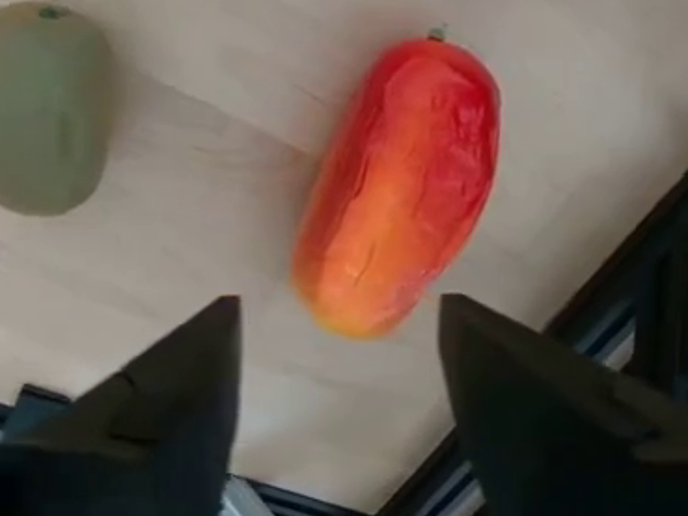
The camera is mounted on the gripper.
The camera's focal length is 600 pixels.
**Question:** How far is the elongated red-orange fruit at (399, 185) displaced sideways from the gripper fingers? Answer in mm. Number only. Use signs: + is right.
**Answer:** +28

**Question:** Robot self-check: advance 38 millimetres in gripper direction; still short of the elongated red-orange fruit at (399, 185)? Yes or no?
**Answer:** Yes.

